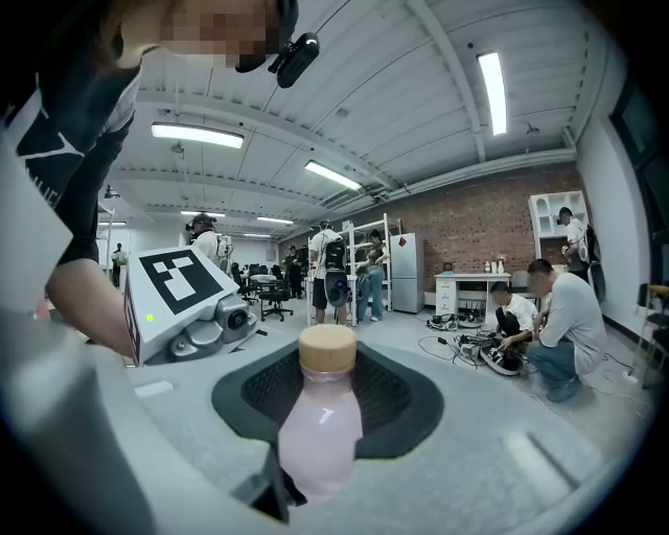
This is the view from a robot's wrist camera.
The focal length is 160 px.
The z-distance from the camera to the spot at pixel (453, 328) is 68 in.
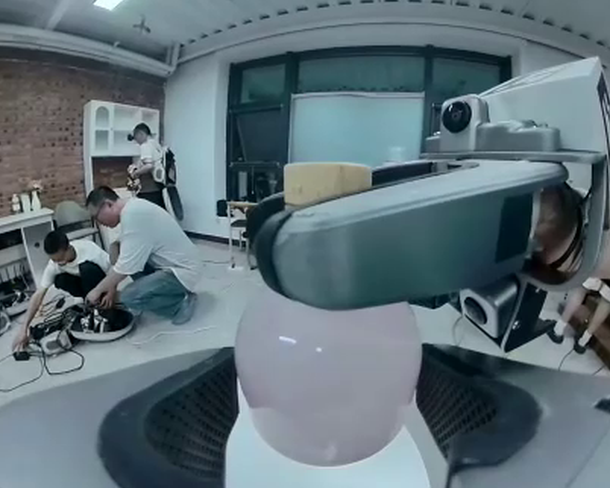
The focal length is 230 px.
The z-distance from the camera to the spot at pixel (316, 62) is 94 in.
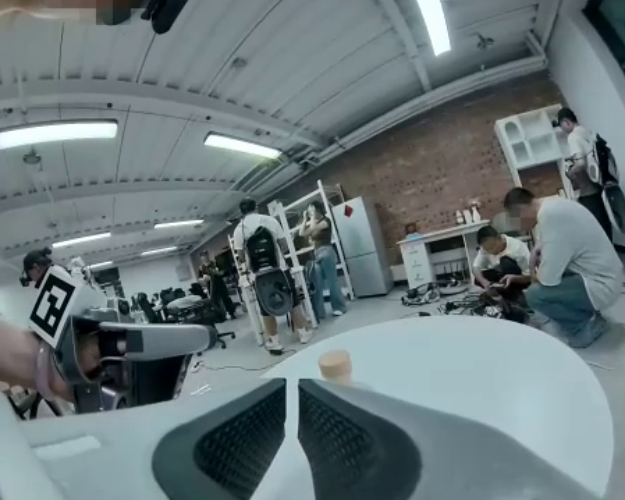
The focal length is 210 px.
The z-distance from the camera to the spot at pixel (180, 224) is 173 in.
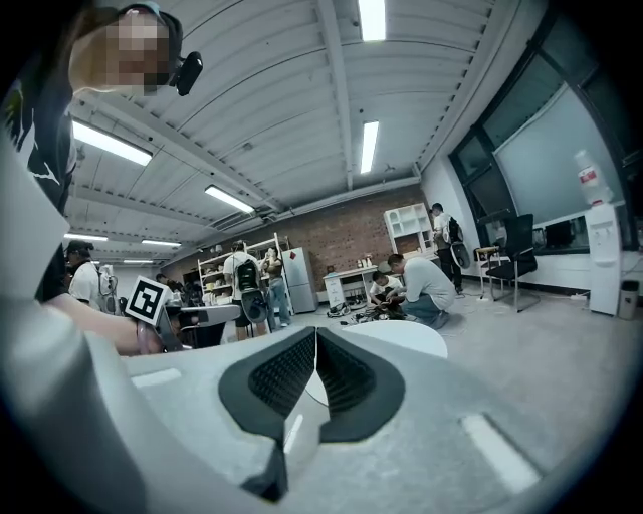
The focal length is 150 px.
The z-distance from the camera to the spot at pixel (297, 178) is 115 in.
